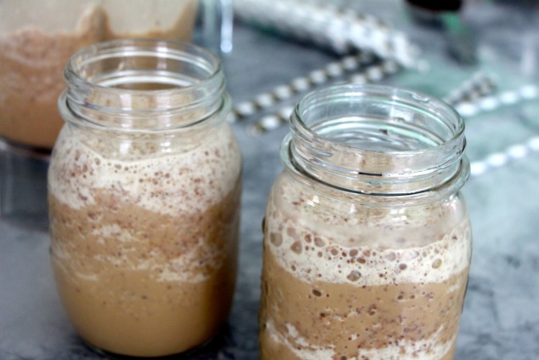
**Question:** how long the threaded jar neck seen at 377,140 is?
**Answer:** 6.8 cm

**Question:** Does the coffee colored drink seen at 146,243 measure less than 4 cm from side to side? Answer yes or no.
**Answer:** no

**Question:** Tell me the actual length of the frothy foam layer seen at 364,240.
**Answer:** 7.7 cm

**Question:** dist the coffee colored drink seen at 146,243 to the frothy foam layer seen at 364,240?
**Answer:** 9.4 cm

